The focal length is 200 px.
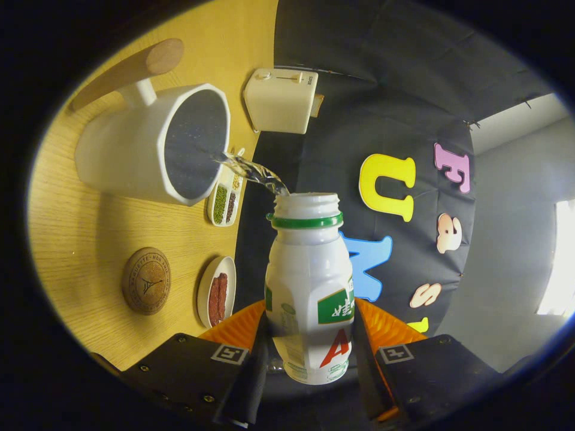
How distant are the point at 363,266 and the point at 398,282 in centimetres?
23.5

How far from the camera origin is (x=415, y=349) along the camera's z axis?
0.052 m

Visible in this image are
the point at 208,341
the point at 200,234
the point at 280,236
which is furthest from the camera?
the point at 200,234

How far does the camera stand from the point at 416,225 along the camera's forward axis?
844mm

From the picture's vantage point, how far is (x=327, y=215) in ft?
0.328

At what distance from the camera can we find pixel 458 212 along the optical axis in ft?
2.882

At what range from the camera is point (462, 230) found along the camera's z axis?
86.8 centimetres

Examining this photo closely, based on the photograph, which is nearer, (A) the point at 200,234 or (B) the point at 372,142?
(A) the point at 200,234

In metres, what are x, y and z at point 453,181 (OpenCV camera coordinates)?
(1.028, -0.271, 0.898)

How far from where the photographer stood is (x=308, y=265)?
0.096m

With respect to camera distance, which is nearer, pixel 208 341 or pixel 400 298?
pixel 208 341

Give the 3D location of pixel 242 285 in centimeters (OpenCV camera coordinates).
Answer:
(-20.4, 34.3, 78.6)

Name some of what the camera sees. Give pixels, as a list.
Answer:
- cup (153, 143)

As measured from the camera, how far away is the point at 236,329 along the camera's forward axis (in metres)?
0.094

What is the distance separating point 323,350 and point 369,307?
4.8cm

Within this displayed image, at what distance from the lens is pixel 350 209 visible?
0.835 meters

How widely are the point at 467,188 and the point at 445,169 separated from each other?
0.260 meters

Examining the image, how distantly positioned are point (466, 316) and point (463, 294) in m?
0.329
